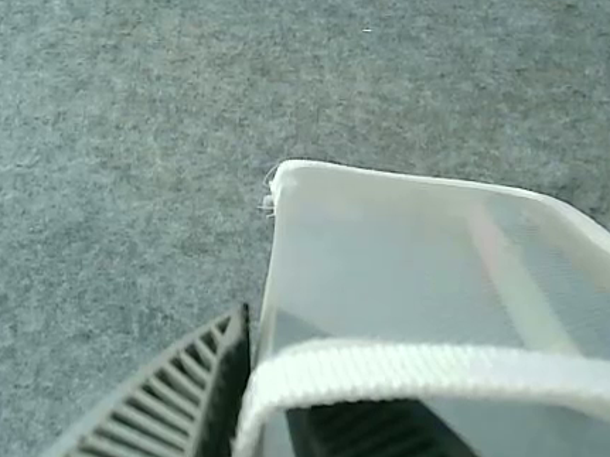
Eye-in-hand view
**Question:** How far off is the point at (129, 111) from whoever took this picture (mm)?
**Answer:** 331

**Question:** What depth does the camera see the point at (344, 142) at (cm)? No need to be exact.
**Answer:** 32

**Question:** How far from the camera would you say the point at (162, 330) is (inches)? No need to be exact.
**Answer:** 11

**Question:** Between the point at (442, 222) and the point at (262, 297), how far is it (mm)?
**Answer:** 86

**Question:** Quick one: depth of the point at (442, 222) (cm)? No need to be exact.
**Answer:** 28

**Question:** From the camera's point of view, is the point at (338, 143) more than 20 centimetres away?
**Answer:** yep

